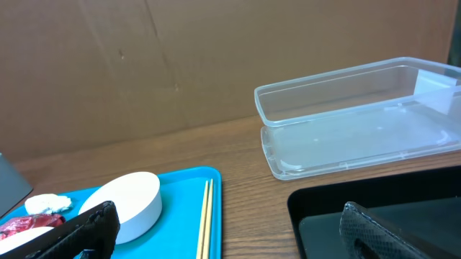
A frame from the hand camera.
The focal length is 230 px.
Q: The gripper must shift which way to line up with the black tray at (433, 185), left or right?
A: Right.
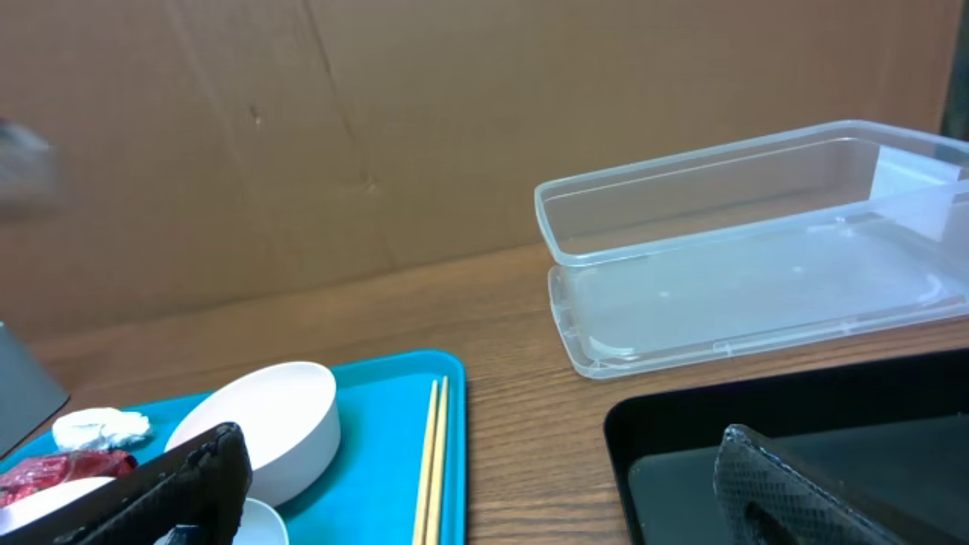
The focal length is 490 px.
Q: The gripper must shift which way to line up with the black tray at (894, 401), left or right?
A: Right.
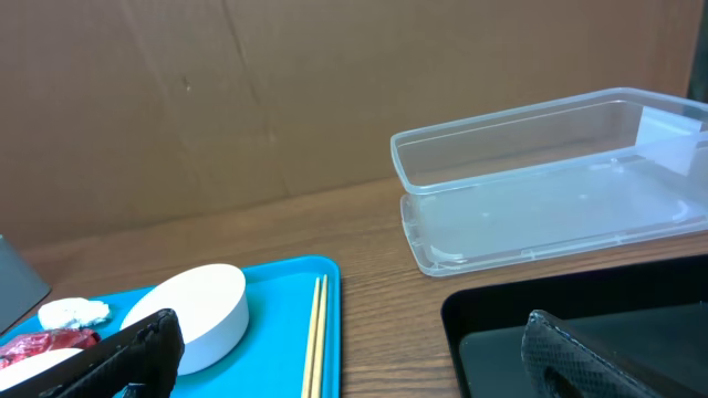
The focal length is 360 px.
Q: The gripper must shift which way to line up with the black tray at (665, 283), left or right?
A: Right.
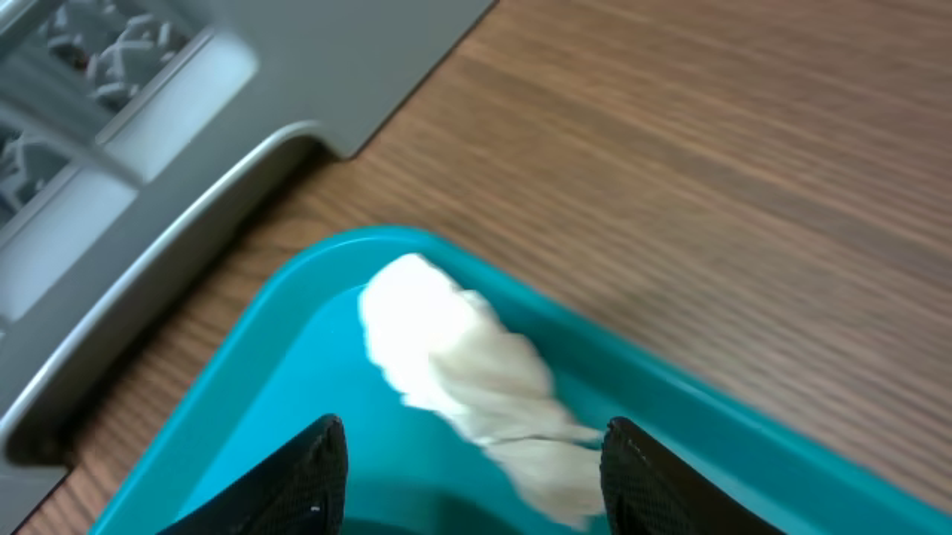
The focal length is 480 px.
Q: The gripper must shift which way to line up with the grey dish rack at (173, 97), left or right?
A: Left.
